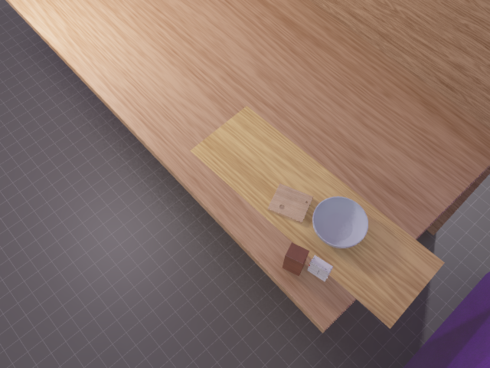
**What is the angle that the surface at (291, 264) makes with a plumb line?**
0 deg

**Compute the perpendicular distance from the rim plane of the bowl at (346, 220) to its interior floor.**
3.3 centimetres

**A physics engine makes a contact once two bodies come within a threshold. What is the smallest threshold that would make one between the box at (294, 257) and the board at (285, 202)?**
9.1 centimetres

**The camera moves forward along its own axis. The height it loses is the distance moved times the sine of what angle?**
61 deg

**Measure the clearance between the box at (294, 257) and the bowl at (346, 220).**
6.2 centimetres

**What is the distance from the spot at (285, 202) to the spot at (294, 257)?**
19.1 centimetres

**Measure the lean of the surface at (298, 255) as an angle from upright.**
89 deg

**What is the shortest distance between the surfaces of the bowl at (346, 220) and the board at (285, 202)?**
2.3 centimetres

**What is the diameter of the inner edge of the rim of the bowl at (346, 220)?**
12.9 centimetres

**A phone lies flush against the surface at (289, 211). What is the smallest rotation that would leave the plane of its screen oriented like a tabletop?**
0 deg

